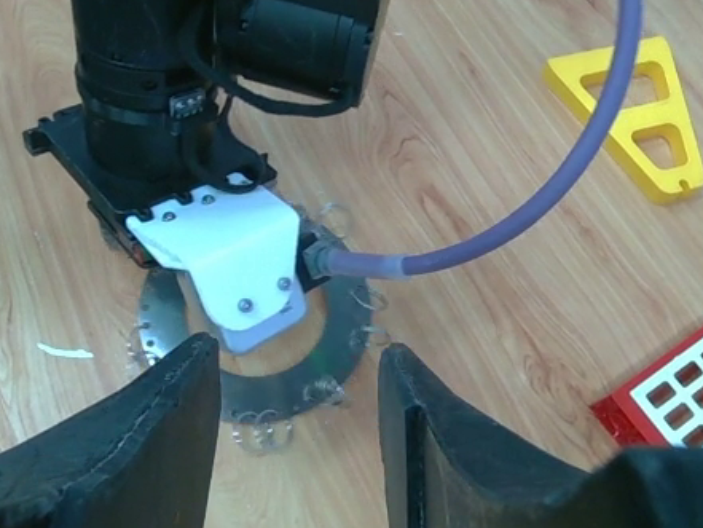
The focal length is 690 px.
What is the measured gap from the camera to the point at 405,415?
0.099 m

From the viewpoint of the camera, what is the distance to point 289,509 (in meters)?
0.372

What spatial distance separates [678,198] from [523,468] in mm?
452

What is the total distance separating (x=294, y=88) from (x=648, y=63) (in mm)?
357

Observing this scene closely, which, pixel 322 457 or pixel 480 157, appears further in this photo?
pixel 480 157

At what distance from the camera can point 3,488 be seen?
70 mm

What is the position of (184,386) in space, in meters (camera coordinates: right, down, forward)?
(-0.028, 0.021, 0.114)

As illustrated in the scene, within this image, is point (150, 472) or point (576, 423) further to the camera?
point (576, 423)

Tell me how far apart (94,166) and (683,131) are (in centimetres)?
39.1

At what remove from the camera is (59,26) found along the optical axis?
0.495 meters

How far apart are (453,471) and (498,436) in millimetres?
17

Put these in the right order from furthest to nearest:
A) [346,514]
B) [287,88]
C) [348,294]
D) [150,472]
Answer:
[348,294]
[346,514]
[287,88]
[150,472]

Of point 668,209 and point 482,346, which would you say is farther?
point 668,209

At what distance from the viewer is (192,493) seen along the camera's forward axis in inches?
4.56

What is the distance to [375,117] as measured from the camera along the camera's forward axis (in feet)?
1.586

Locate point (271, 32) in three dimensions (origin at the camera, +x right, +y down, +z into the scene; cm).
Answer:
(-2.8, -8.0, 23.5)

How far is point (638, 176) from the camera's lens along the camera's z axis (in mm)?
471

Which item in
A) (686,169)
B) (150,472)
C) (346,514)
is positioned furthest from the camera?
(686,169)

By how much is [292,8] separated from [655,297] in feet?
1.052

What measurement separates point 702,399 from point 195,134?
305 mm

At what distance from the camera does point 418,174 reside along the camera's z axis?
467 millimetres

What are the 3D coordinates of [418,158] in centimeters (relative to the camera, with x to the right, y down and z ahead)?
(4.5, -7.2, 47.2)

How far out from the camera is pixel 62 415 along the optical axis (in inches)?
15.04
